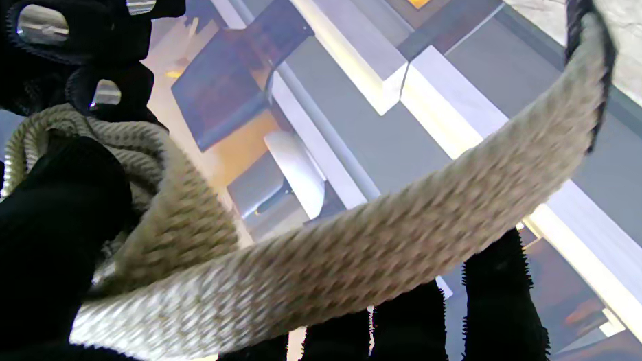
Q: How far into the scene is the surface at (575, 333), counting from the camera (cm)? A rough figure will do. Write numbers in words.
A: Thirty-two centimetres
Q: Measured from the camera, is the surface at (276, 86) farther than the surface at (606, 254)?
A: Yep
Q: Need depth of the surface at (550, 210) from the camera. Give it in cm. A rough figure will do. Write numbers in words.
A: Thirty-five centimetres
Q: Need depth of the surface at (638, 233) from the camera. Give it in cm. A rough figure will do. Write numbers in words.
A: Thirty-two centimetres
